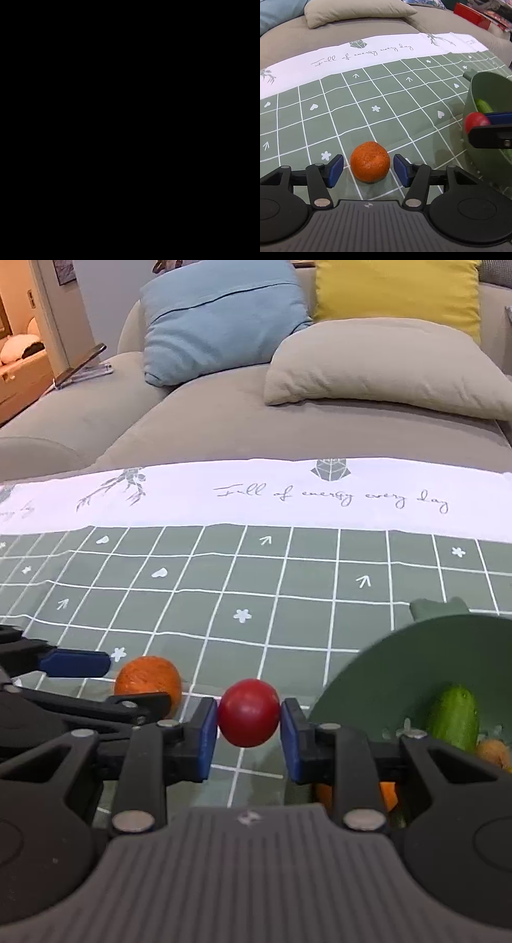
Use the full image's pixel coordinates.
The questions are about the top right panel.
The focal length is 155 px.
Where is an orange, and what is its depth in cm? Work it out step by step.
Location: (370, 161)
Edge pixels: (360, 144), (379, 181)
Size in the image = √((379 − 360)² + (181 − 144)²) = 42 px
True size ≈ 4.6 cm
Depth = focal length × true size ÷ size in the image = 155 × 4.6 ÷ 42 = 17.0 cm
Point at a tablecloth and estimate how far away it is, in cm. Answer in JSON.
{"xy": [347, 117], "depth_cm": 24.2}
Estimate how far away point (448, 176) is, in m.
0.080
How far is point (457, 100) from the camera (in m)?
0.265
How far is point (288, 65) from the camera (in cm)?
34.7
